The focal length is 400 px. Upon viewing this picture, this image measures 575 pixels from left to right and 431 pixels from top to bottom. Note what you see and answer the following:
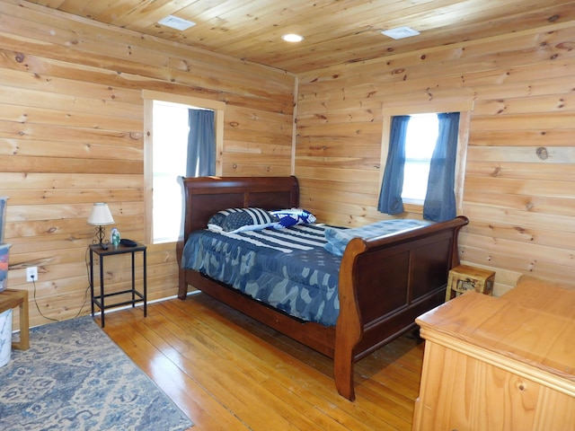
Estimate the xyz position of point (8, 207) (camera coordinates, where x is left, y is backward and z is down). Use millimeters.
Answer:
(2128, -3041, -58)

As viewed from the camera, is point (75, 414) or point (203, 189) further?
point (203, 189)

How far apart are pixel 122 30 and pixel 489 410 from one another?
12.2 ft

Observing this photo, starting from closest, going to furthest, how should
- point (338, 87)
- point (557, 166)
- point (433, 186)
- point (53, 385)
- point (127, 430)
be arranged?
1. point (127, 430)
2. point (53, 385)
3. point (557, 166)
4. point (433, 186)
5. point (338, 87)

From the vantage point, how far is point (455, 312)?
1148mm

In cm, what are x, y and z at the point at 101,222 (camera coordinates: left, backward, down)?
(150, -321, 5)

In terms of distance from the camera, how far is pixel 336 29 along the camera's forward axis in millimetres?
3213

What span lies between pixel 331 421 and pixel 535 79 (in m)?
2.84

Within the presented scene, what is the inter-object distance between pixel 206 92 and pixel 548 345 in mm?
3726

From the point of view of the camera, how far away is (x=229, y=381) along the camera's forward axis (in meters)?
2.61

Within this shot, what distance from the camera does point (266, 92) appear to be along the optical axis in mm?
4559

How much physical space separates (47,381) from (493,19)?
12.7ft

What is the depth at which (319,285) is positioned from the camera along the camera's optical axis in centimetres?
258

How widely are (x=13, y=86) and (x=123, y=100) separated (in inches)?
31.8

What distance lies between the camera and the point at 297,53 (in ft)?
13.0

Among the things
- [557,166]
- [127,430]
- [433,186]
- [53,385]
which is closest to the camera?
[127,430]

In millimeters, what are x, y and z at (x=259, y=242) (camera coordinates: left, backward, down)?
(237, -3342, 230)

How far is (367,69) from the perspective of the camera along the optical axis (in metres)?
4.11

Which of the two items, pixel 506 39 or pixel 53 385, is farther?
pixel 506 39

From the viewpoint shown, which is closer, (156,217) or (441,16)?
(441,16)

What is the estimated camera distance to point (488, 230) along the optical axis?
3348 mm

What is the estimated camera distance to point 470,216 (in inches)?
136

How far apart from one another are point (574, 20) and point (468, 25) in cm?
68
